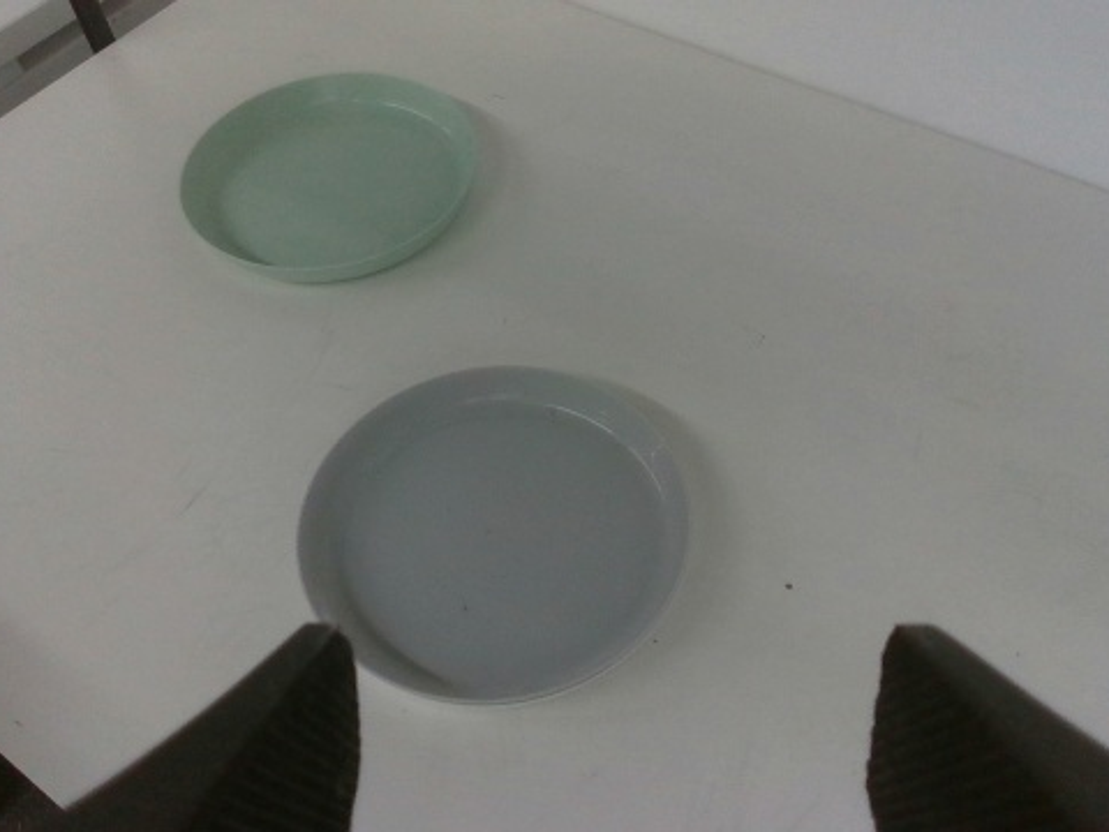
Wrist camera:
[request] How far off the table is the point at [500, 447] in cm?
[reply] 0.0
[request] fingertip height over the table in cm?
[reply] 32.0
